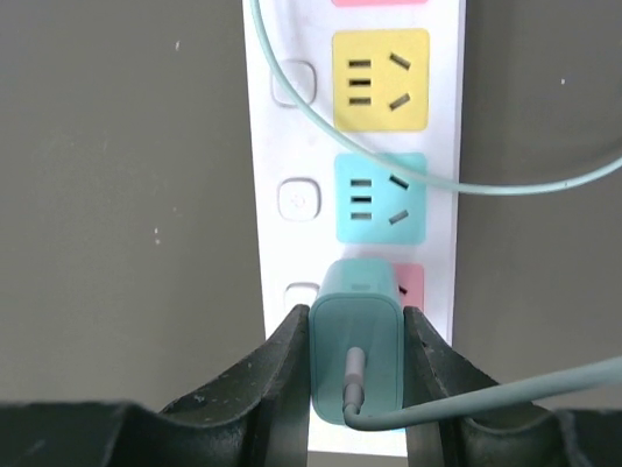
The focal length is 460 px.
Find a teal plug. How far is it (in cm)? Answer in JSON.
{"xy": [355, 312], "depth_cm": 12.9}
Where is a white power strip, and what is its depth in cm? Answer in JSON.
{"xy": [330, 205], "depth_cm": 17.3}
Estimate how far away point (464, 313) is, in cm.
21.2
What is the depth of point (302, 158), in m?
0.171
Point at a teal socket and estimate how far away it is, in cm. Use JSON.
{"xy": [381, 205], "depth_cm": 16.9}
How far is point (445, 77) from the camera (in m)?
0.157
